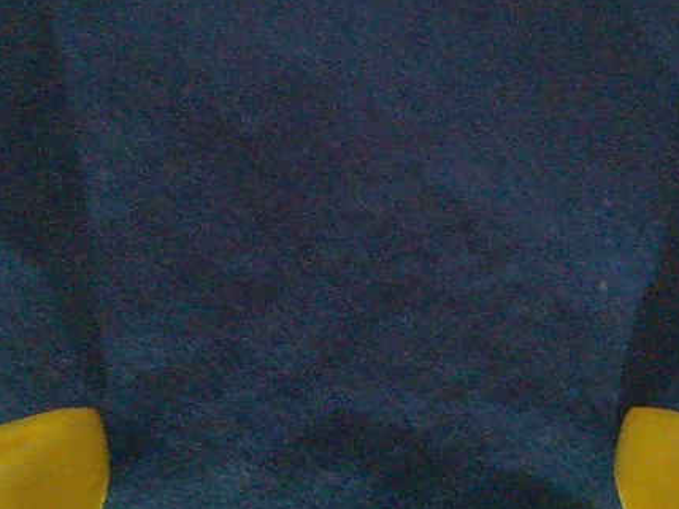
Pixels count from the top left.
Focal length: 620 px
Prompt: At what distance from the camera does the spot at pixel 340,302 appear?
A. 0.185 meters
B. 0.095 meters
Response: B

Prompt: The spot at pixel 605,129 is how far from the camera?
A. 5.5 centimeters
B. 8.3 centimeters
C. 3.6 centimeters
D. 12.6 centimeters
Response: B

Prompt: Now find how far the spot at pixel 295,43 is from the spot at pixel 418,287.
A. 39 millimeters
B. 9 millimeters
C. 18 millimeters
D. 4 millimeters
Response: A

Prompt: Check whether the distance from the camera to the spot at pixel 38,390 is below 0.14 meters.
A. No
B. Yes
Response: B

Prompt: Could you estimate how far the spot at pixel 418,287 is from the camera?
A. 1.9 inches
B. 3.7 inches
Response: B

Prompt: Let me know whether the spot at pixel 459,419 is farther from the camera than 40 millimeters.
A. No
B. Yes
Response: B

